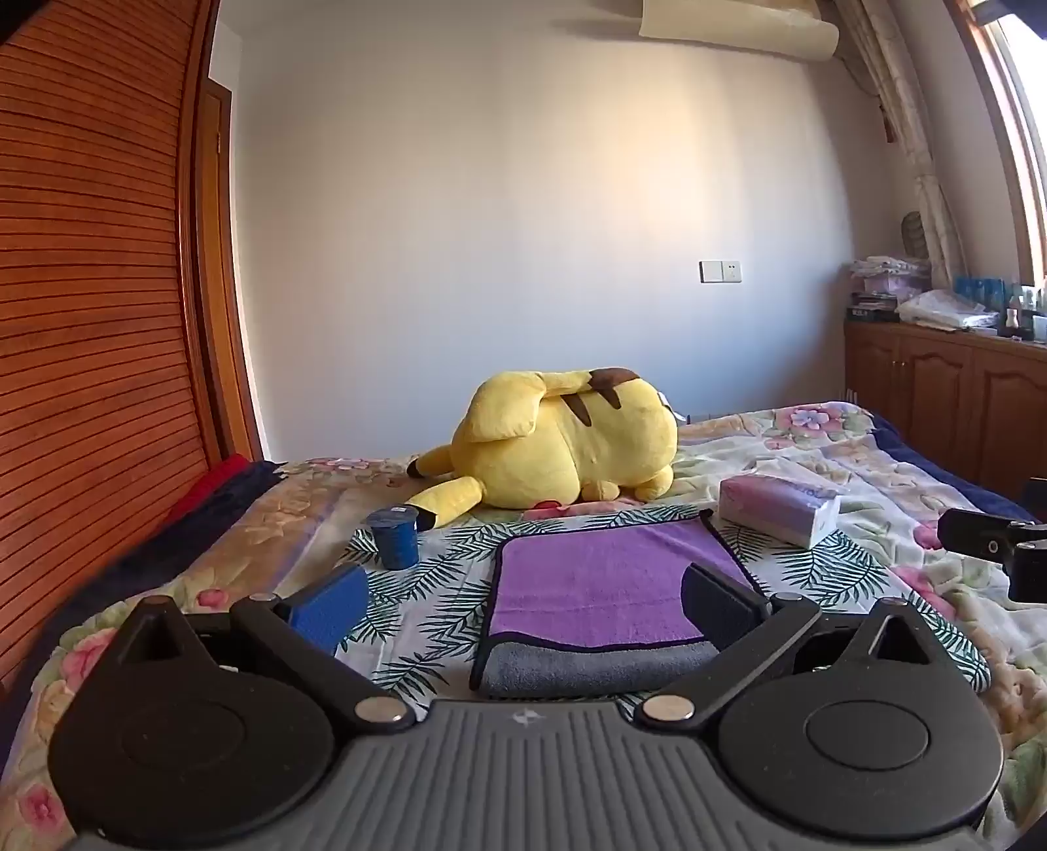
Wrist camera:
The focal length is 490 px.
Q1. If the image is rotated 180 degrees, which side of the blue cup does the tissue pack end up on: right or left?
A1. left

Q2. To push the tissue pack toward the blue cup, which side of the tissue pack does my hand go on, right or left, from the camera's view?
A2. right

